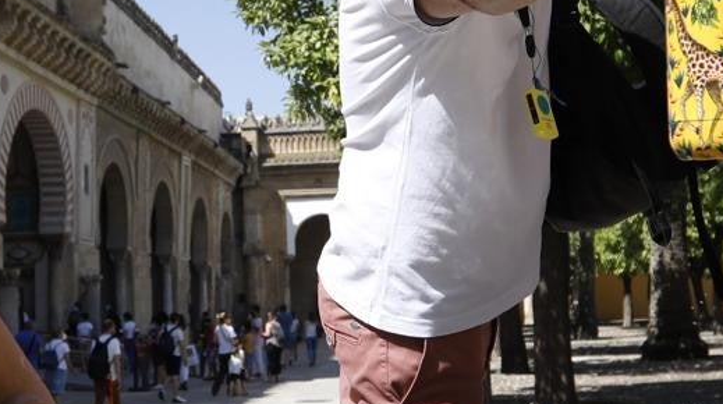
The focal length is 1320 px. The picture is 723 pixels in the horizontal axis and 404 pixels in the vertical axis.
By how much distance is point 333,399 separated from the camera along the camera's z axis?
18273 millimetres

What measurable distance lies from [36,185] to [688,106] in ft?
73.3

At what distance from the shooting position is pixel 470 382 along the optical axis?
2848 mm

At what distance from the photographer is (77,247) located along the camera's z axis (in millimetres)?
23242

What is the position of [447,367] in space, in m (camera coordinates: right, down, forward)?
(0.18, 0.34, 2.77)

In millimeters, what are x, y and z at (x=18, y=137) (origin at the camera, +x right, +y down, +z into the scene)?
(-6213, -1177, 23460)

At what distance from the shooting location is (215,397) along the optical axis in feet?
65.6

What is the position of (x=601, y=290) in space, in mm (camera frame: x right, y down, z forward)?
(10105, 3761, 57474)

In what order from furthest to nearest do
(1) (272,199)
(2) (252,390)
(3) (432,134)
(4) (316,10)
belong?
(1) (272,199) > (2) (252,390) > (4) (316,10) > (3) (432,134)

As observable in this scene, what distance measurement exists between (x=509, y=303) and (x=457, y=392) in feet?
0.83

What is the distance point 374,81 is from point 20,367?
104 centimetres

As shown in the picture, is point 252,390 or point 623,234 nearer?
point 252,390

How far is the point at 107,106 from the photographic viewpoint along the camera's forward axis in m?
25.1

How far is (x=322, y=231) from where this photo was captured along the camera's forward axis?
44.1 m

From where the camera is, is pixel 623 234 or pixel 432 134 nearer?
pixel 432 134

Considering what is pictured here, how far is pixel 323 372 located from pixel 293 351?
6312 mm

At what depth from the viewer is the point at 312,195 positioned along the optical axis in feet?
132

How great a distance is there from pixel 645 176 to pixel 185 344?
20519mm

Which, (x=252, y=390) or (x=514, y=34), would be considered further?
(x=252, y=390)

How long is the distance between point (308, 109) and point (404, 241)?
46.2 ft

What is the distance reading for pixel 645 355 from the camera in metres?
23.0

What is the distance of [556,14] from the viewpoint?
2901 mm

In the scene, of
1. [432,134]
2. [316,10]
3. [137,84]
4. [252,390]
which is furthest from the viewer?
[137,84]
